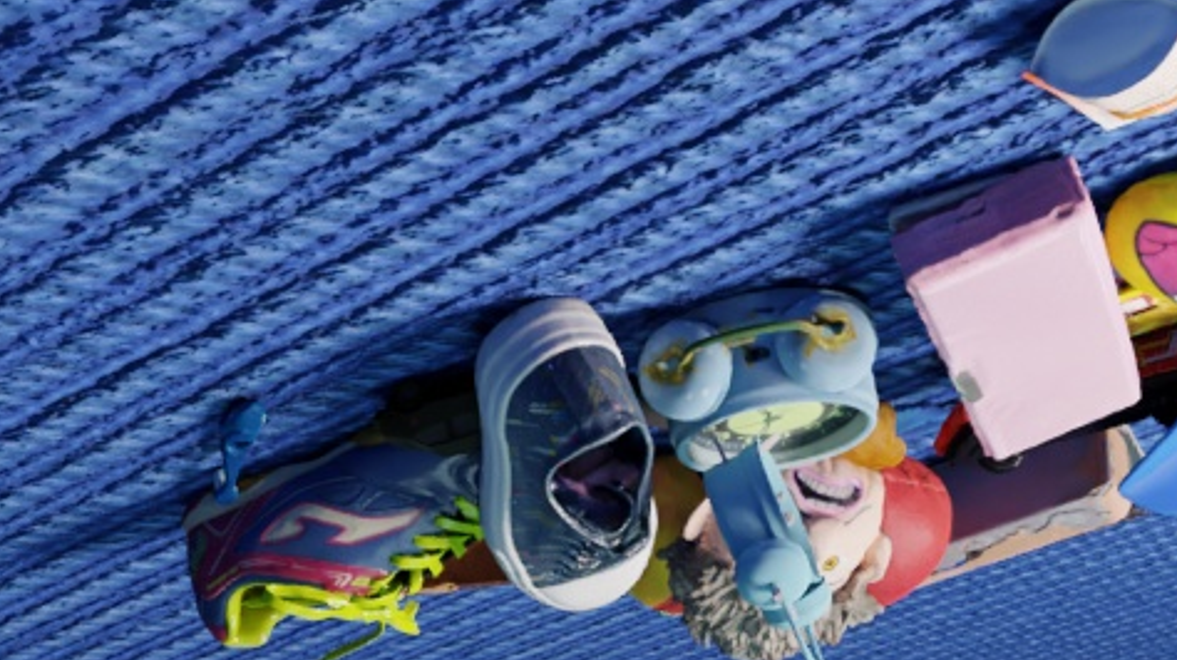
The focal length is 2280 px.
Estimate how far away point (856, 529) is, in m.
1.332
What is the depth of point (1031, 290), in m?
1.066
